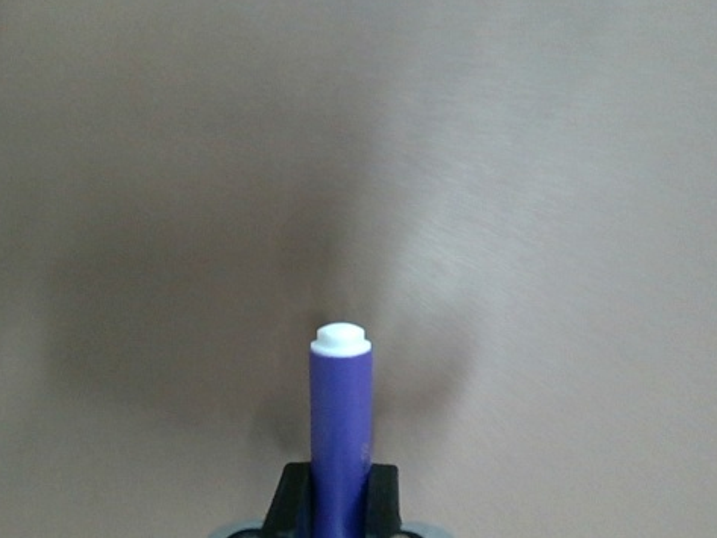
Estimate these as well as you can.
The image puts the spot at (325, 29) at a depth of 0.17 meters.
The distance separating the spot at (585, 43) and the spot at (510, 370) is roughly 0.10 meters.
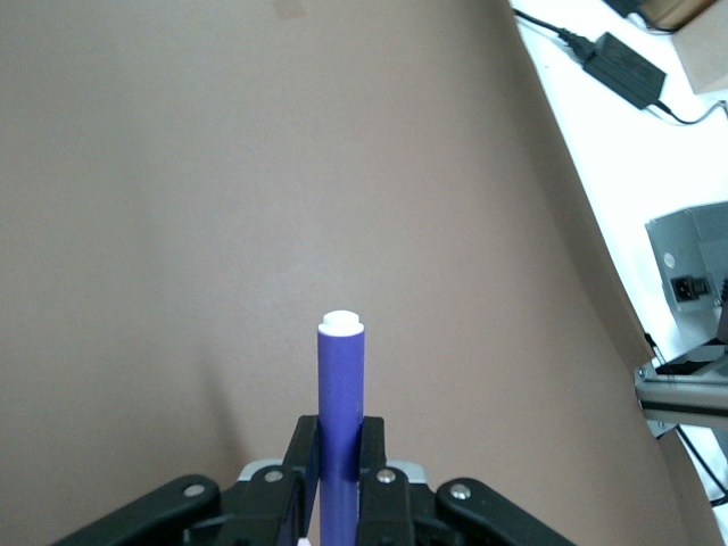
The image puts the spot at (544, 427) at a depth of 0.44 meters.
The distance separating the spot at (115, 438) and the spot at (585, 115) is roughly 0.61 meters.
